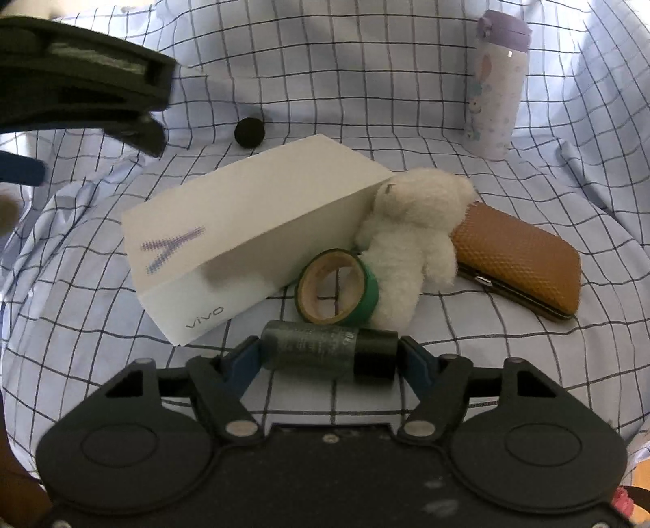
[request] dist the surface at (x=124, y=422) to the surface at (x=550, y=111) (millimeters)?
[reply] 505
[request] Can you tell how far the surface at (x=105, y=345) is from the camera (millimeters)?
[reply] 165
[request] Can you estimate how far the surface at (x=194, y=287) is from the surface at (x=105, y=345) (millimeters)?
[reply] 100
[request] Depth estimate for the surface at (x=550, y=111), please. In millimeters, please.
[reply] 305
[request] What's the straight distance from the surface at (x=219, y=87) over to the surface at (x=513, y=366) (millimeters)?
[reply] 390
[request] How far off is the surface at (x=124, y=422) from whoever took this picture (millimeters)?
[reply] 48
